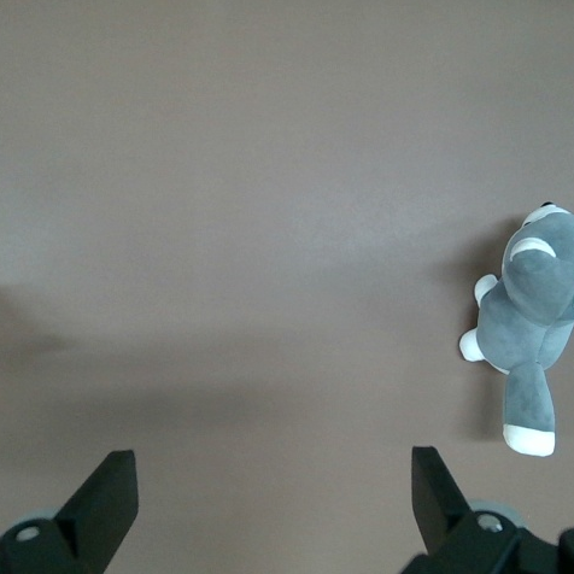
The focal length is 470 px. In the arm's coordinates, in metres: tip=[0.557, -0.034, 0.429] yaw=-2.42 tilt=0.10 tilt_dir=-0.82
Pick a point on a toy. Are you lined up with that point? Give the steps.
Toy: at (566, 267)
Where the gripper would land: (295, 327)
Gap right in the image ≈ 0.268 m
Gap up in the image ≈ 0.070 m
Image right, in the arm's axes = (cos(yaw), sin(yaw)) = (cos(-2.42), sin(-2.42)) = (-0.751, -0.661)
Image up, in the arm's axes = (-sin(yaw), cos(yaw)) = (0.661, -0.751)
Move = gap right × image right + gap up × image up = 0.268 × (-0.751, -0.661) + 0.070 × (0.661, -0.751) = (-0.155, -0.230) m
Target = tip + move = (0.557, -0.034) + (-0.155, -0.230) = (0.402, -0.264) m
Length of the move = √((-0.155)² + (-0.230)²) = 0.277 m
Lined up (within 0.02 m)? 0.277 ≥ 0.02, so no
